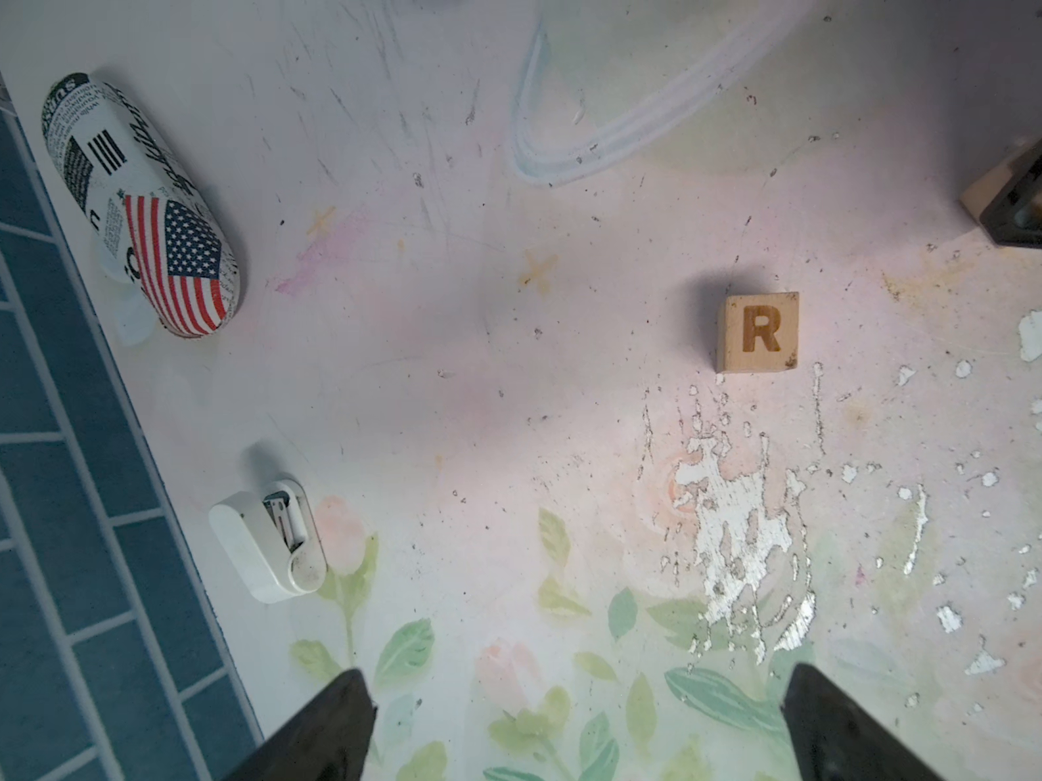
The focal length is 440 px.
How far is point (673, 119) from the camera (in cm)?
21.4
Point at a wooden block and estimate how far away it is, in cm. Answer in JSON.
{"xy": [759, 321], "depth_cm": 18.6}
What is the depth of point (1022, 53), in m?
0.18
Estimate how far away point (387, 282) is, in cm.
25.3
